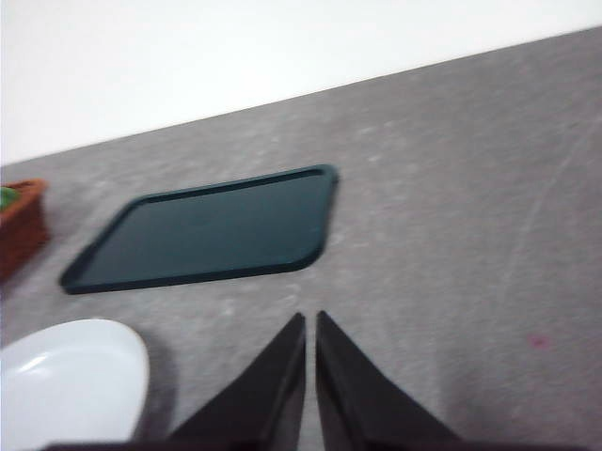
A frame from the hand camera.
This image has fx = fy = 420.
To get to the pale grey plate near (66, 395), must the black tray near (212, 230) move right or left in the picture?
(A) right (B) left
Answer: B
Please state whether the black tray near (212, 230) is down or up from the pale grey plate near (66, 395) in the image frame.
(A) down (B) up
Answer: B
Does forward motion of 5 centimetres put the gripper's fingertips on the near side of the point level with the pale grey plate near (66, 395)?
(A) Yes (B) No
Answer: A
